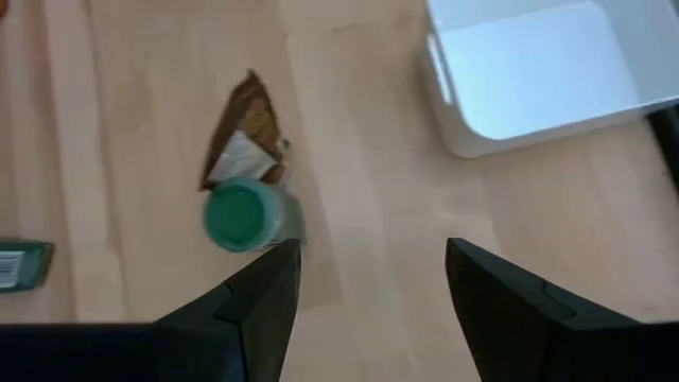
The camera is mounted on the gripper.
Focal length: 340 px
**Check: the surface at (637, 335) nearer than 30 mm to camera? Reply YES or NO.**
NO

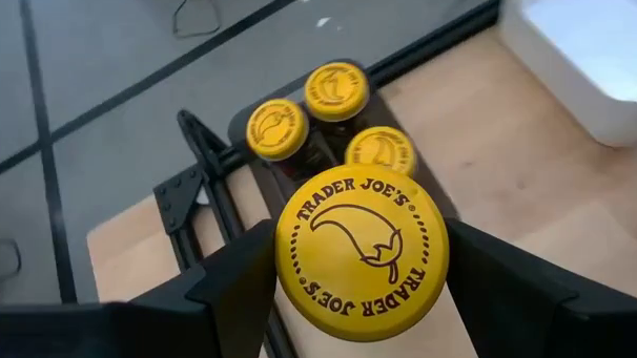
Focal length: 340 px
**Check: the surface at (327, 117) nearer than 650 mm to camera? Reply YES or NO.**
YES

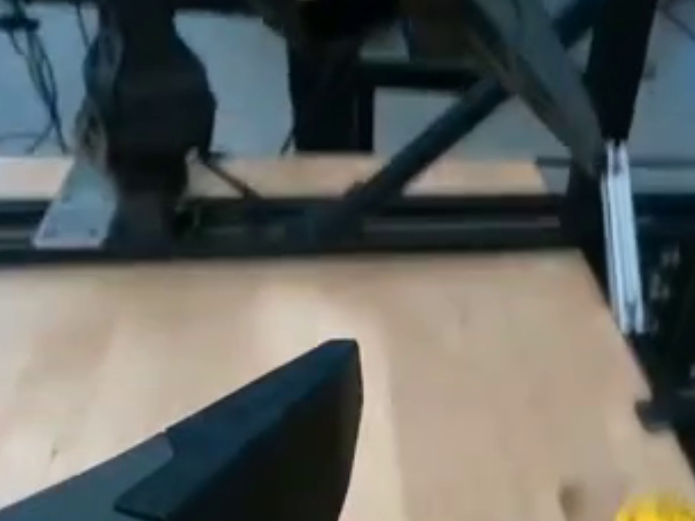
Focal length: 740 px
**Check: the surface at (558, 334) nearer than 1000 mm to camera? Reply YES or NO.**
YES

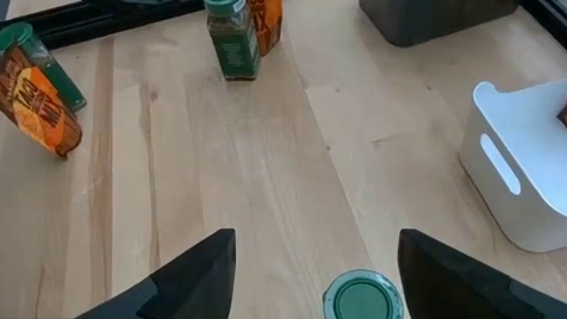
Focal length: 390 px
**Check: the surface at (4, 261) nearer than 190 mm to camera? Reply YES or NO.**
NO

